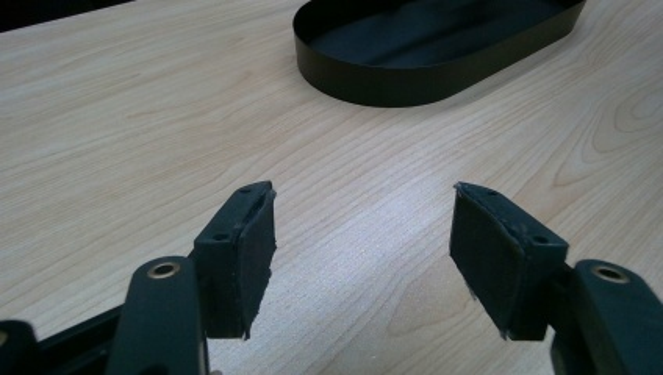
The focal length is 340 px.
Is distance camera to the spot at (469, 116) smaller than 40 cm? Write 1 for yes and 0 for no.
1
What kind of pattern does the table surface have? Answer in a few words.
light wood grain
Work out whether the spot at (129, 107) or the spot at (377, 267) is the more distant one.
the spot at (129, 107)
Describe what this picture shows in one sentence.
Two dark gripper fingers are held apart over a pale wooden surface, with a black, round-ended tray lying beyond them.
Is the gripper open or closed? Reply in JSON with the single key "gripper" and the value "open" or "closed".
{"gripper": "open"}
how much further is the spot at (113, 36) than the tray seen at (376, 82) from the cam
10 cm
